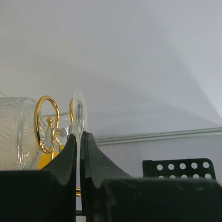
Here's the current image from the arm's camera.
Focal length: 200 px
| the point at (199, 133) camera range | 115 cm |
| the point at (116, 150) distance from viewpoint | 117 cm |
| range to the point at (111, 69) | 59 cm |
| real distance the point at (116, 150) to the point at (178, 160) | 42 cm |
